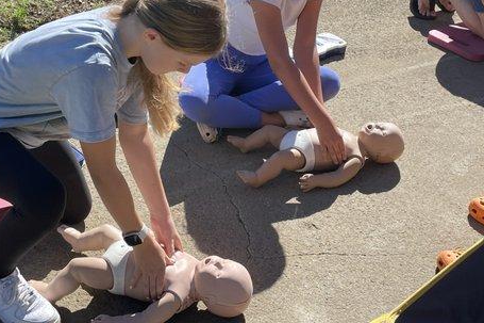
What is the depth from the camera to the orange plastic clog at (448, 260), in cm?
280.3
